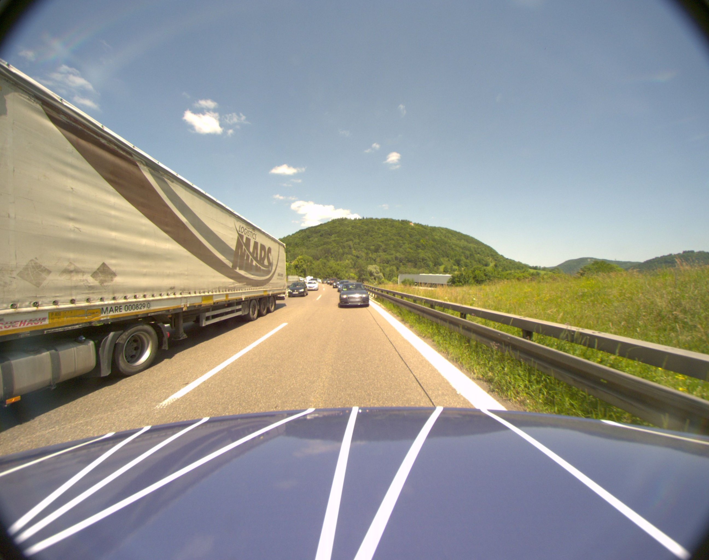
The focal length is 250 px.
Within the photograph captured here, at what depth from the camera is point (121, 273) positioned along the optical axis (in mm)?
4150

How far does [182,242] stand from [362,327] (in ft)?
18.8

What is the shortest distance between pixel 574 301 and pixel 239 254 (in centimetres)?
1445

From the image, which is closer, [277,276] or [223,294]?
[223,294]

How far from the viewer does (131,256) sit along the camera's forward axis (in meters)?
4.34

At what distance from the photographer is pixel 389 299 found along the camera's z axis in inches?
517

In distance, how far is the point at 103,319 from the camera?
150 inches

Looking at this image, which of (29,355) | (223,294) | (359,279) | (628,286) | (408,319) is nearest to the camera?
(29,355)

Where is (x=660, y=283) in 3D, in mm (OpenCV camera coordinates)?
(11854, 41, 9699)

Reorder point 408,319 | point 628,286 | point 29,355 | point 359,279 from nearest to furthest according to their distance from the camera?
point 29,355, point 408,319, point 628,286, point 359,279

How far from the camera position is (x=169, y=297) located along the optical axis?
5248 millimetres

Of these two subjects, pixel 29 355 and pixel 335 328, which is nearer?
pixel 29 355

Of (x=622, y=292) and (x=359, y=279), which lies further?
(x=359, y=279)

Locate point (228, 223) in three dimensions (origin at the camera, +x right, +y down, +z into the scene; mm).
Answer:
(-4140, -1941, 8116)

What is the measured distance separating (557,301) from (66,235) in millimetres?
16425

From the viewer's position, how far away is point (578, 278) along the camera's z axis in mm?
12128

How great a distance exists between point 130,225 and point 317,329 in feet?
18.5

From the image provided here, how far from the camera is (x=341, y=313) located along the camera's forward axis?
41.2ft

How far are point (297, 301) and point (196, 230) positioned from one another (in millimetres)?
14570

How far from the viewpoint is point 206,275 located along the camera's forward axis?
21.9 feet

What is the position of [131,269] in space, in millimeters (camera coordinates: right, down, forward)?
(-3926, -237, 4368)

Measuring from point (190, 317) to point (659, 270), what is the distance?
16454mm

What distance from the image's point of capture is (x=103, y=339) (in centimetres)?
411
